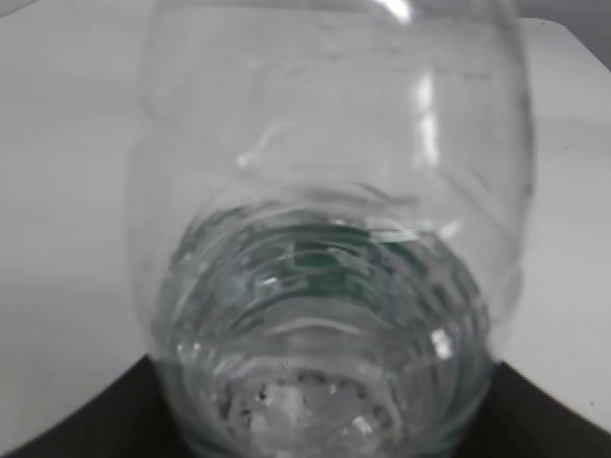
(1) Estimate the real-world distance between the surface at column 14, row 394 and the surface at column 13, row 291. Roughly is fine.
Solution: Around 5cm.
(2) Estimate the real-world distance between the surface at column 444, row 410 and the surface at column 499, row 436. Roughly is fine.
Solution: Around 3cm.
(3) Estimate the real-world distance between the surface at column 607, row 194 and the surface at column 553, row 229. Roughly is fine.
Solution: Around 5cm.
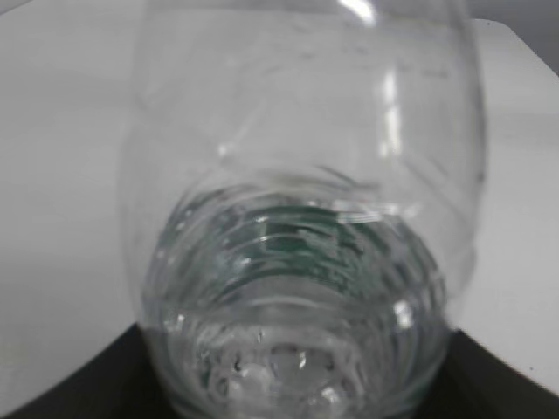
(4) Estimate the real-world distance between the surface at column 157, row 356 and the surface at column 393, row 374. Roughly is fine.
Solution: Around 6cm.
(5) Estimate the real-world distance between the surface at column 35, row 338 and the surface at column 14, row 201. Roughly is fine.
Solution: Around 9cm.
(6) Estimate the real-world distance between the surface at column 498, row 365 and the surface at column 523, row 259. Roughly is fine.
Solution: Around 16cm.
